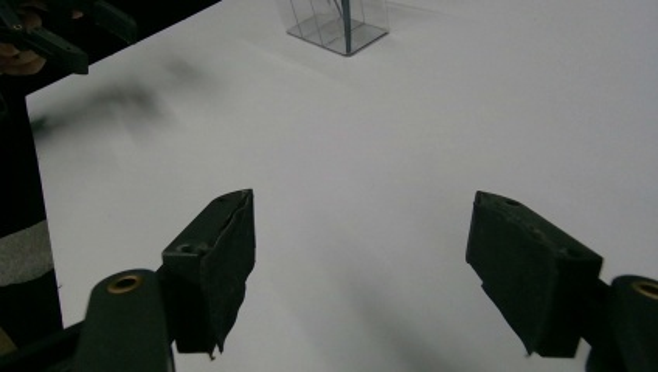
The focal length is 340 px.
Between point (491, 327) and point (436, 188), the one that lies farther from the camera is point (436, 188).
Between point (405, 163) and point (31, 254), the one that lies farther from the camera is point (31, 254).
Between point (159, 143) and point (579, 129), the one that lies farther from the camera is point (159, 143).
